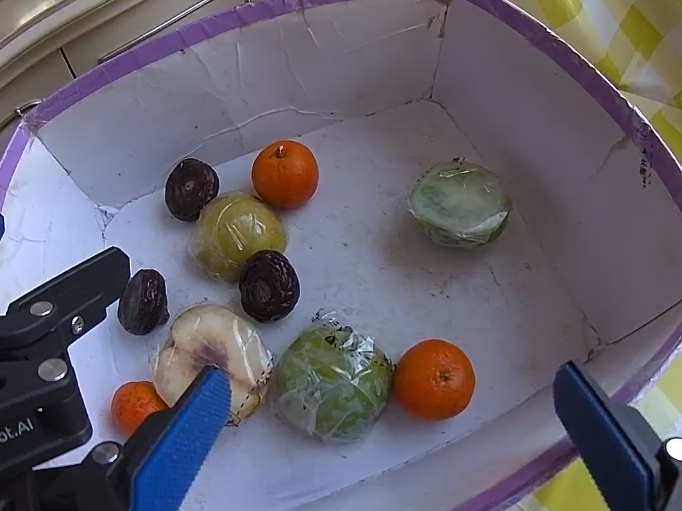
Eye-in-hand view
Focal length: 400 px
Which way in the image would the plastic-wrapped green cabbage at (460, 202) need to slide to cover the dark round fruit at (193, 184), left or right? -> left
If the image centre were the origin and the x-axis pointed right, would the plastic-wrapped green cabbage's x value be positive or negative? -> positive
